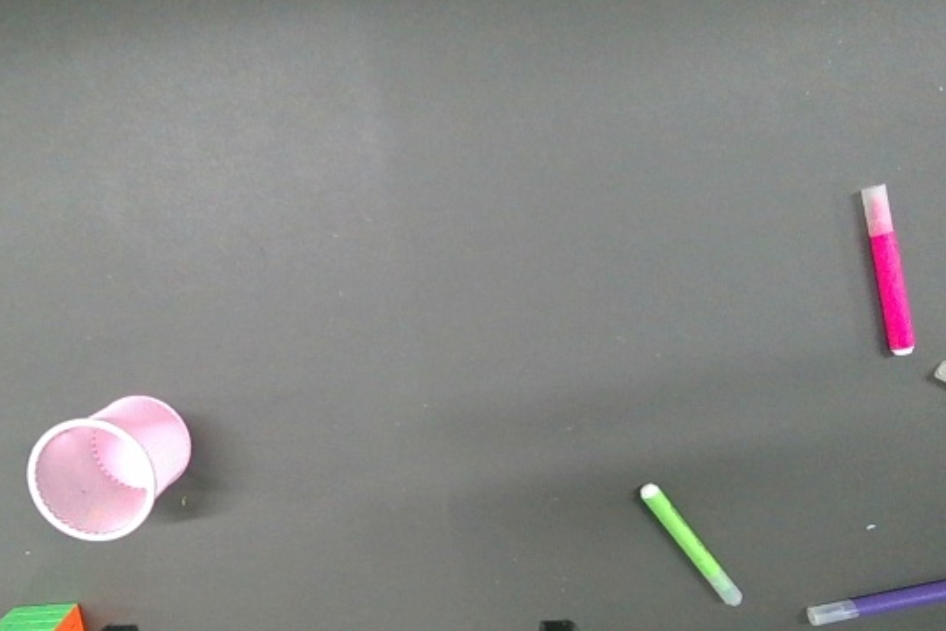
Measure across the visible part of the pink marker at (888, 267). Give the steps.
True size ≈ 13.2 cm
Edge pixels: (873, 186), (904, 354)
Apparent size = √((904 − 873)² + (354 − 186)²) = 171 px
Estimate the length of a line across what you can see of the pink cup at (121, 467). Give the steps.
True size ≈ 12.4 cm
Edge pixels: (36, 503), (190, 439)
Apparent size = √((190 − 36)² + (503 − 439)²) = 167 px
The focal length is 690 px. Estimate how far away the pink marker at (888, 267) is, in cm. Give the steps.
Depth = focal length × true size ÷ apparent size = 690 × 13.2 ÷ 171 = 53.3 cm
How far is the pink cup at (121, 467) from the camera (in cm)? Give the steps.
Depth = focal length × true size ÷ apparent size = 690 × 12.4 ÷ 167 = 51.2 cm
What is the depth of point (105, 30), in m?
0.503
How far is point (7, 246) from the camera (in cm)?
54.0
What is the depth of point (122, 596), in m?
0.606
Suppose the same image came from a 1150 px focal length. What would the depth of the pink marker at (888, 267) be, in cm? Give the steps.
Depth = focal length × true size ÷ apparent size = 1150 × 13.2 ÷ 171 = 88.8 cm
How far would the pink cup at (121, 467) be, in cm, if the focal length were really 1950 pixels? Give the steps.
Depth = focal length × true size ÷ apparent size = 1950 × 12.4 ÷ 167 = 144.8 cm
